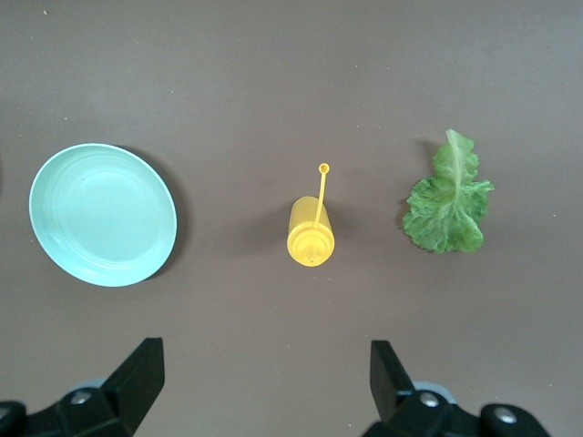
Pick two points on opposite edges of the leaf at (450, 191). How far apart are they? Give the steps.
Real span ≈ 16.3 cm
Opposite edges: (439, 252), (461, 134)
Span in pixels = √((461 - 439)² + (252 - 134)²) = 120 px
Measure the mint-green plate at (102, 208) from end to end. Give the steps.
Real span ≈ 19.9 cm
Opposite edges: (48, 160), (158, 269)
Span in pixels = √((158 - 48)² + (269 - 160)²) = 155 px
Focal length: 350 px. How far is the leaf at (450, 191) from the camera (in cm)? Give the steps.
Depth = focal length · real span / span in pixels = 350 · 16.3 / 120 = 47.5 cm
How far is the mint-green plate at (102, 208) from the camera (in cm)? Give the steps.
Depth = focal length · real span / span in pixels = 350 · 19.9 / 155 = 44.9 cm
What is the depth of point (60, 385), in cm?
57.0
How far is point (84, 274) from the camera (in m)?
0.497
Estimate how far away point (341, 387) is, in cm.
56.1
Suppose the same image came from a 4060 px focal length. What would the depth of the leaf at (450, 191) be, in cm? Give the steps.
Depth = focal length · real span / span in pixels = 4060 · 16.3 / 120 = 551.5 cm
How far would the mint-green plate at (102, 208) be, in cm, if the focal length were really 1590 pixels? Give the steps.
Depth = focal length · real span / span in pixels = 1590 · 19.9 / 155 = 204.1 cm
